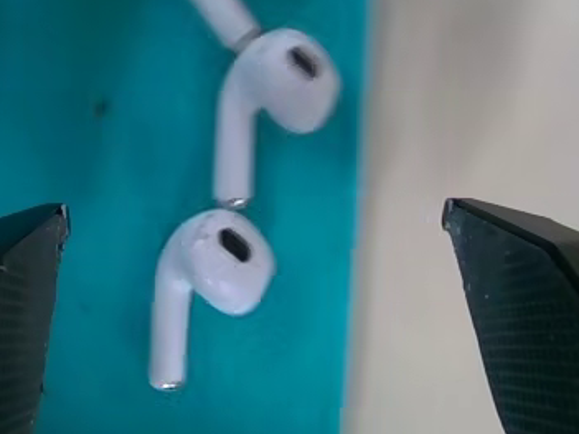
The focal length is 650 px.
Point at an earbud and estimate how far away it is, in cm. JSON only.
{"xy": [218, 259], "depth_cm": 11.8}
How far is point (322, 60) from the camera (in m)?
0.13
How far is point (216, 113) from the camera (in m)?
0.13
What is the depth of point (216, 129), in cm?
13.3
